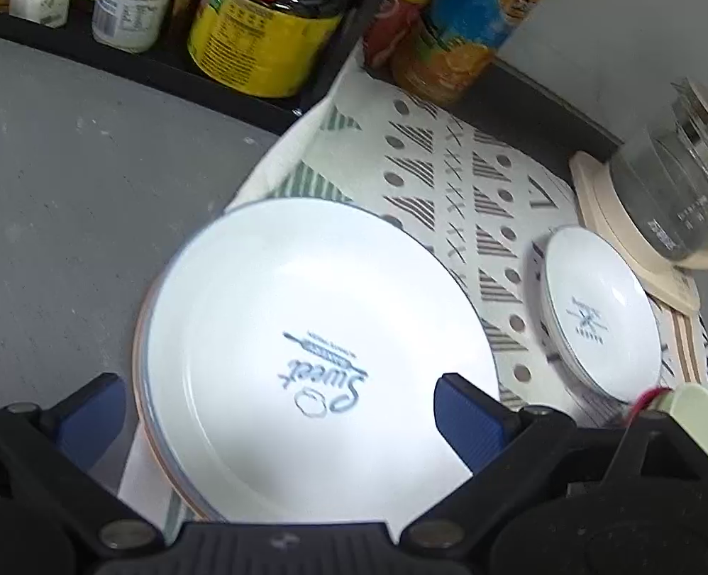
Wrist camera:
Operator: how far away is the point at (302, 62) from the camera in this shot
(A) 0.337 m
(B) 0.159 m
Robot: A
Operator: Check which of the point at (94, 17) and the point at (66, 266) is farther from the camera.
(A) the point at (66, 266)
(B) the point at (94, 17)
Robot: B
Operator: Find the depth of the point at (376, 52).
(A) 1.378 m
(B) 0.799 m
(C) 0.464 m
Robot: C
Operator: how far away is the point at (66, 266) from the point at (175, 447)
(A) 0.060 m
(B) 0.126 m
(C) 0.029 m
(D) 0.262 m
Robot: B
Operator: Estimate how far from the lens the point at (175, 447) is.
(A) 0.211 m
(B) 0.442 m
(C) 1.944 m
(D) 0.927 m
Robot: A
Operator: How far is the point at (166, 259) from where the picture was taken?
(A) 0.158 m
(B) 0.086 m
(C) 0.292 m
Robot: C
